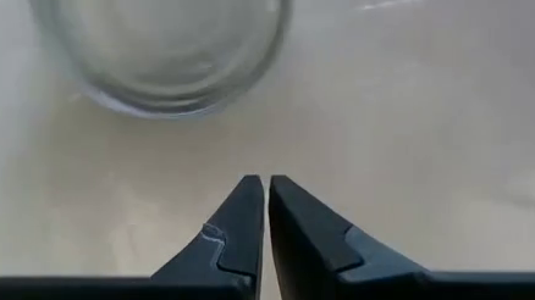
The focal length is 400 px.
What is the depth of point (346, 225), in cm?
7.5
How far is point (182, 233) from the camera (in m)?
0.18
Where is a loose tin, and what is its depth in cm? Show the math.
Position in the image: (160, 11)
Opposite edges: (34, 14), (288, 14)
Span in pixels = 288 − 34 = 254 px
Actual span ≈ 10.9 cm
Distance = focal length × actual span / span in pixels = 400 × 10.9 / 254 = 17.2 cm
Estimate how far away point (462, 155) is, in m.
0.20
